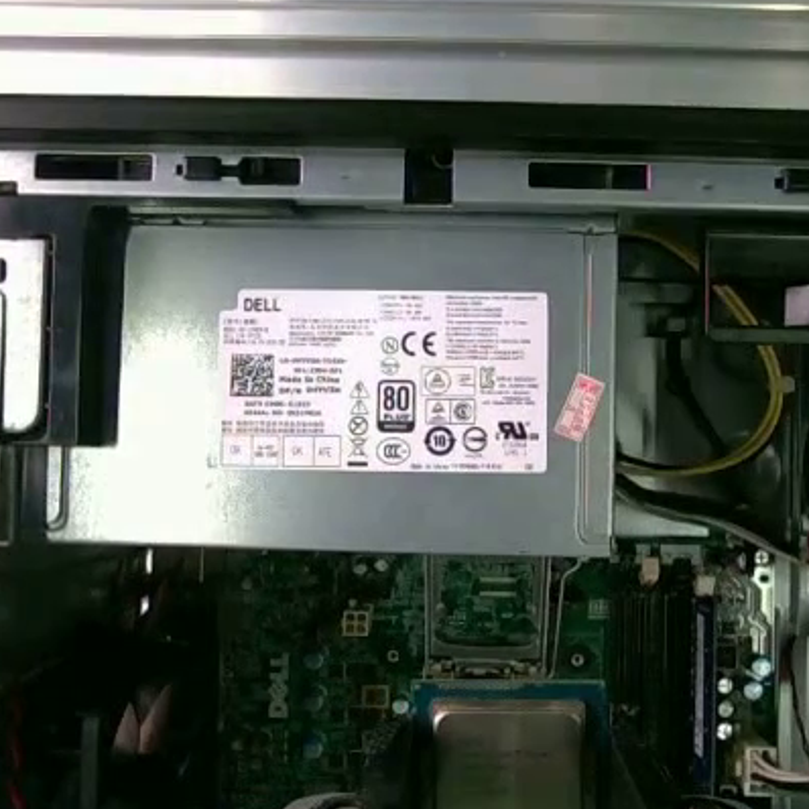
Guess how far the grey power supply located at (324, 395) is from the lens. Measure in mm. It's 189 mm away.
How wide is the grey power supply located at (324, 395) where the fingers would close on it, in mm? About 78 mm.
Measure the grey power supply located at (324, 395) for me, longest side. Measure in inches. It measures roughly 4.6 in.
